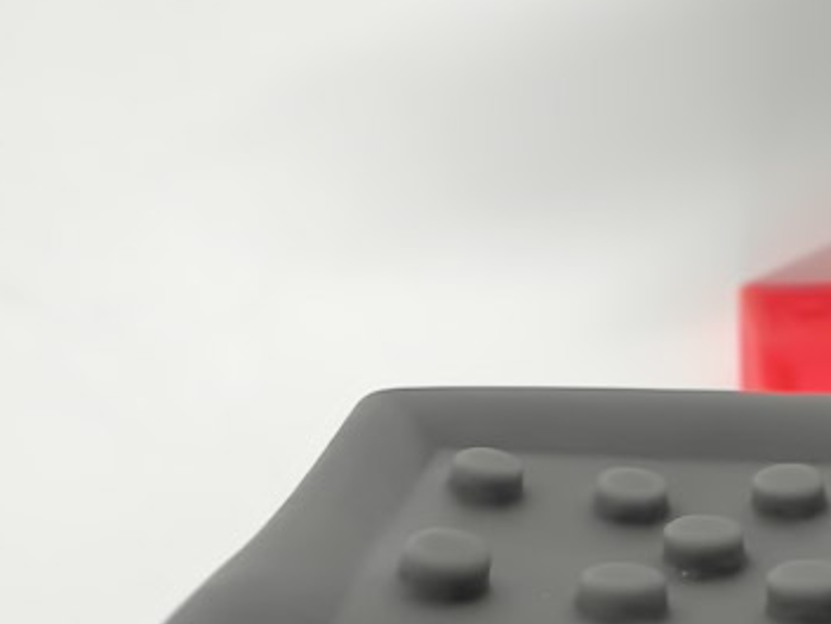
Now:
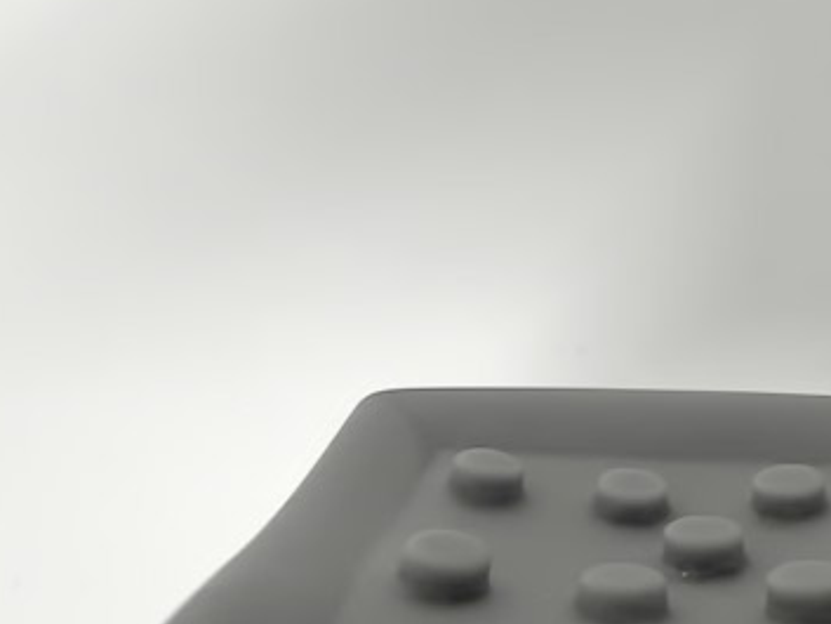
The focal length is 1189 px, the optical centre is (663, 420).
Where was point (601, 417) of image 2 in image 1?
moved
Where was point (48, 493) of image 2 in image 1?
out of view
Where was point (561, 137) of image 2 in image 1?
out of view
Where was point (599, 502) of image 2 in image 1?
moved
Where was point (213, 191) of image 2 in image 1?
out of view
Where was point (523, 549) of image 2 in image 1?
moved
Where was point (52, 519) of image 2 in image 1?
out of view
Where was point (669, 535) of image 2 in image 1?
moved
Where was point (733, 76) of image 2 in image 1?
out of view
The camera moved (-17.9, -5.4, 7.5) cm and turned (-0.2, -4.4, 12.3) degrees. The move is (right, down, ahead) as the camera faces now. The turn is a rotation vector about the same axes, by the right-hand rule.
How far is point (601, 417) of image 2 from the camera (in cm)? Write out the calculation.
In image 1: it moved, so can't triangulate
Depth by eye ~ 10.3 cm
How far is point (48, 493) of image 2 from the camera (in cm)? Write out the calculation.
In image 1: out of view, so can't triangulate
Depth by eye ~ 21.4 cm
